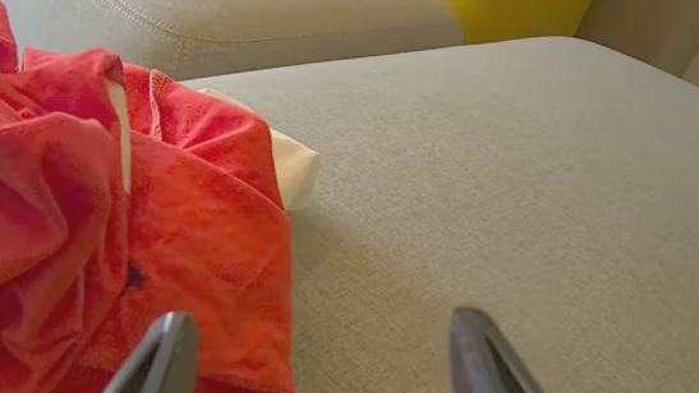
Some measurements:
the surface at (73, 176) depth from viewpoint	16.6 centimeters
the grey seat located at (522, 215) depth estimate	39.1 centimeters
proximity winner the surface at (390, 12) vs the surface at (492, 138)	the surface at (492, 138)
the grey seat located at (522, 215)–the surface at (445, 287) distance	10.5 centimeters
depth order the surface at (228, 55) vs the surface at (409, 314) - farther	the surface at (228, 55)
the surface at (113, 5) to the surface at (228, 55) dist	11.9 centimeters
the surface at (113, 5) camera distance	60.7 centimeters
